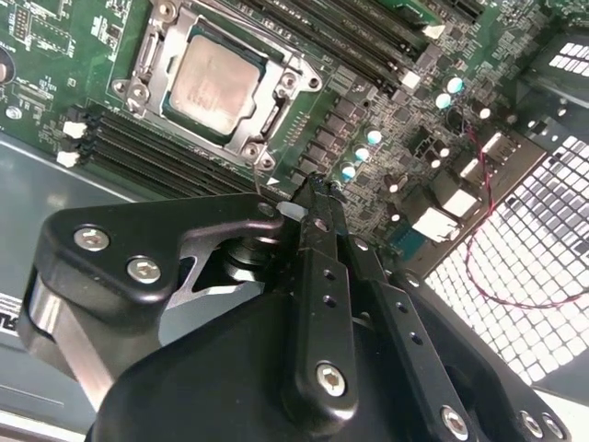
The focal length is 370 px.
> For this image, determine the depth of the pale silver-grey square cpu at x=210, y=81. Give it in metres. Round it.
From the viewpoint of this photo, the pale silver-grey square cpu at x=210, y=81 is 0.19 metres away.
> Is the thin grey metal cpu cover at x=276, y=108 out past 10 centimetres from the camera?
yep
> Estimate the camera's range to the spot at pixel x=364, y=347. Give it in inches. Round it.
In this image, the depth of the spot at pixel x=364, y=347 is roughly 3 inches.
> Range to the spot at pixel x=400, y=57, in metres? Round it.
The distance from the camera to the spot at pixel x=400, y=57 is 0.19 metres.
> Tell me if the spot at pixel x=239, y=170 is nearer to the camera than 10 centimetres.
nope
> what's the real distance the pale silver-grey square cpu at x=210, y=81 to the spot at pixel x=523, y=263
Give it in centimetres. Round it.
The pale silver-grey square cpu at x=210, y=81 and the spot at pixel x=523, y=263 are 18 centimetres apart.
